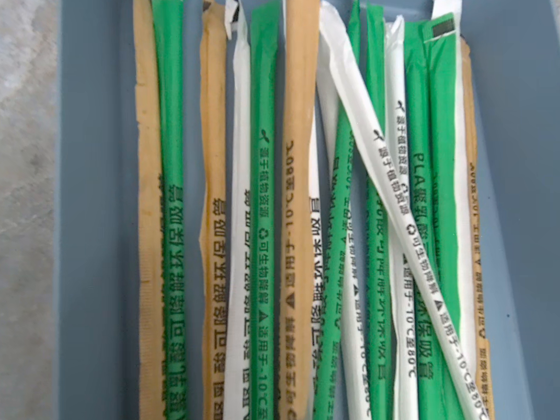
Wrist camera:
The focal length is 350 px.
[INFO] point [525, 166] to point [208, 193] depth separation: 0.023 m
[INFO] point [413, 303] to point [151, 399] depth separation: 0.029 m
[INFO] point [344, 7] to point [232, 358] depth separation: 0.058 m
